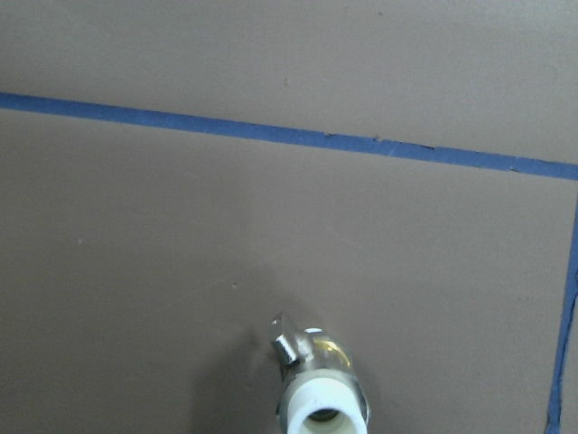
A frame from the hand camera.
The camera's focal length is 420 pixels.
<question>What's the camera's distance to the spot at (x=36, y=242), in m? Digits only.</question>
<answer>0.266</answer>
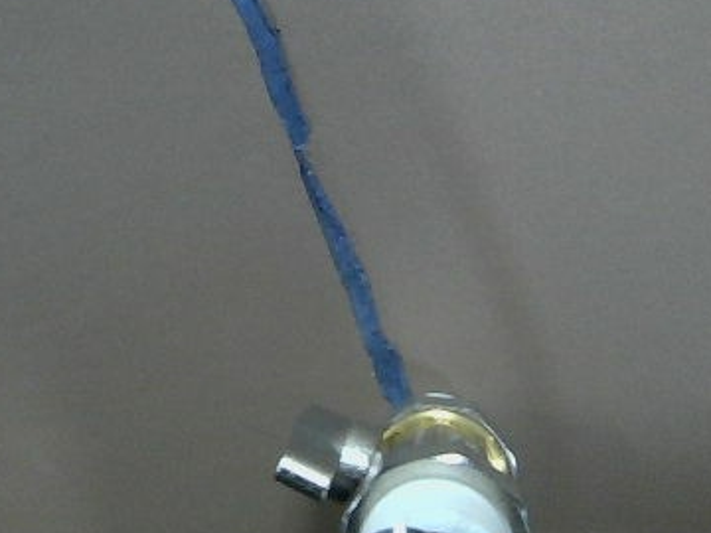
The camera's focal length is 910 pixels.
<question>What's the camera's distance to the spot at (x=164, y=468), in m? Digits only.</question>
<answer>0.291</answer>
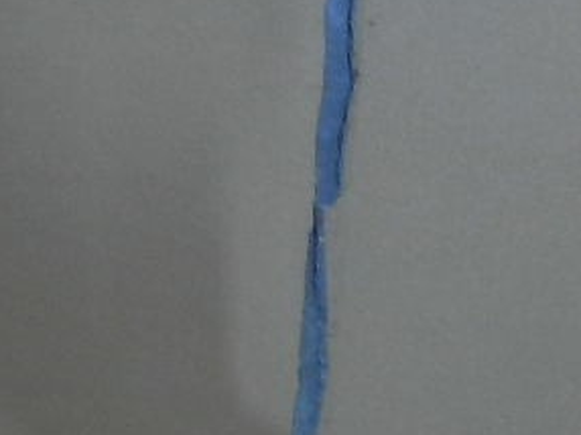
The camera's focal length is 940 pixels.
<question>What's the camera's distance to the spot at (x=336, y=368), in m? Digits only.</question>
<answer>0.246</answer>
